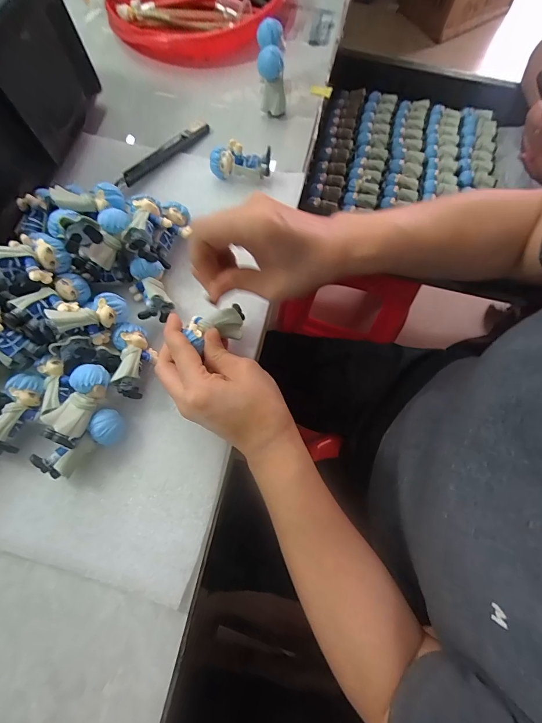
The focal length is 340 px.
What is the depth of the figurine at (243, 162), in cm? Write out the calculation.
Endpoints: (209, 160), (270, 160)
Physical span ~ 6.3 cm
Span in the image = 270 - 209 = 61 px
Distance = focal length * physical span / span in the image = 340 * 6.3 / 61 = 35.1 cm
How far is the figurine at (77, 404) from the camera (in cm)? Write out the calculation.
Endpoints: (103, 367), (50, 439)
Physical span ~ 6.7 cm
Span in the image = sqrt((103 - 50)**2 + (439 - 367)**2) = 89 px
Distance = focal length * physical span / span in the image = 340 * 6.7 / 89 = 25.6 cm
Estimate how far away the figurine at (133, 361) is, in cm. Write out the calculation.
Endpoints: (134, 324), (133, 399)
Physical span ~ 6.3 cm
Span in the image = sqrt((134 - 133)**2 + (399 - 324)**2) = 75 px
Distance = focal length * physical span / span in the image = 340 * 6.3 / 75 = 28.6 cm
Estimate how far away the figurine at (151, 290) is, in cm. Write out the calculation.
Endpoints: (145, 258), (161, 322)
Physical span ~ 6.0 cm
Span in the image = sqrt((161 - 145)**2 + (322 - 258)**2) = 66 px
Distance = focal length * physical span / span in the image = 340 * 6.0 / 66 = 30.9 cm
